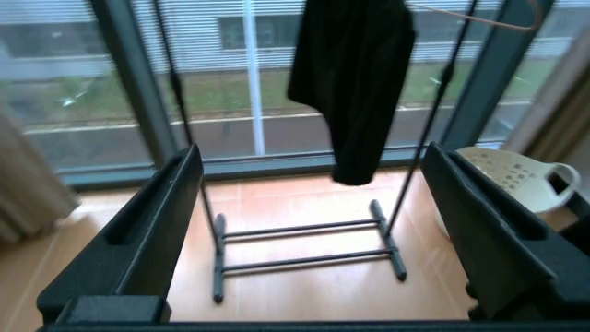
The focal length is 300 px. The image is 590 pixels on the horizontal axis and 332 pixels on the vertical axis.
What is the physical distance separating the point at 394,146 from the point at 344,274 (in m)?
0.857

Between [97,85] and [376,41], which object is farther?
[97,85]

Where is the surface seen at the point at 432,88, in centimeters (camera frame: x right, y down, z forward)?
(72.1, -40.0, 153.1)

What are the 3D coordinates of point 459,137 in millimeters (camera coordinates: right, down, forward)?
(913, -154, 1627)

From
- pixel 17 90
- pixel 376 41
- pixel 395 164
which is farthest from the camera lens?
pixel 395 164

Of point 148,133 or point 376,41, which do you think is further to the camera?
point 148,133

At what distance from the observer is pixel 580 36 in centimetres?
117.1

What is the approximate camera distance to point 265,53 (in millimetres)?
1317

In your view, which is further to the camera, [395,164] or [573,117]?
[395,164]

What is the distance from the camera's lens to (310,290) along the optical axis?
4.040 feet

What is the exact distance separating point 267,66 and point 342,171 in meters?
0.837

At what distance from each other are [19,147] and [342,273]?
1422 mm

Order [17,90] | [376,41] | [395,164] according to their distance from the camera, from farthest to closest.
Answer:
1. [395,164]
2. [17,90]
3. [376,41]

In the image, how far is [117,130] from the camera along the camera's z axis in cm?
149.2

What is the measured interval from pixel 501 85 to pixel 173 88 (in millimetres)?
1374

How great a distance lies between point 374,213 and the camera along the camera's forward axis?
4.902ft

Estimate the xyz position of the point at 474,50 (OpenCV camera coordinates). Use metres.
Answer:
(0.867, -0.551, 1.414)

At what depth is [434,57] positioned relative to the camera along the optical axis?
4.651 ft

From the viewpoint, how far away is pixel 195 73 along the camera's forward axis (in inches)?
52.71

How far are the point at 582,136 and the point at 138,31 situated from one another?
2.053 m

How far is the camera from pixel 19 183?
1265 millimetres

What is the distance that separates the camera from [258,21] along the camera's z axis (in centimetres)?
122.7

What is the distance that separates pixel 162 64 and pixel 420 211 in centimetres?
141.0
